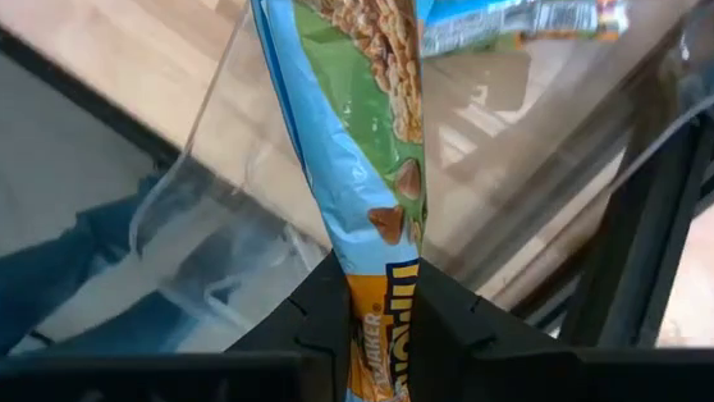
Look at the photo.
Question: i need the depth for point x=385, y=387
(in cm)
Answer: 9.0 cm

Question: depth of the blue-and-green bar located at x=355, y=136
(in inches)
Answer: 3.0 in

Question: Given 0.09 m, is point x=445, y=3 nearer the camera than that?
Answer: nope

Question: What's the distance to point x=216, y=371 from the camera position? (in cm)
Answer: 3.4 cm

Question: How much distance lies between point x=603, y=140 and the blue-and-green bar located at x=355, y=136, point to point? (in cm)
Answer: 20.4 cm

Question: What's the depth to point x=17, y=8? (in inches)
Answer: 10.9 in

